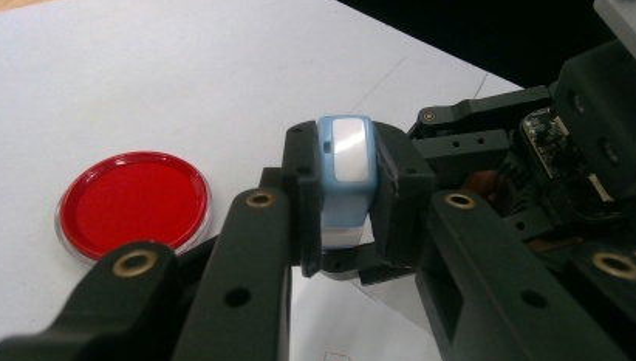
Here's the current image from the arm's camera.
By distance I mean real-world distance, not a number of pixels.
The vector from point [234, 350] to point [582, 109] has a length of 12.1 cm.
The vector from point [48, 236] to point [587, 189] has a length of 25.1 cm.
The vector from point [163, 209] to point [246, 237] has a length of 14.7 cm.
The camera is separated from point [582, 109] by 10.4 cm.
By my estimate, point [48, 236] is 18.1 cm from the camera.
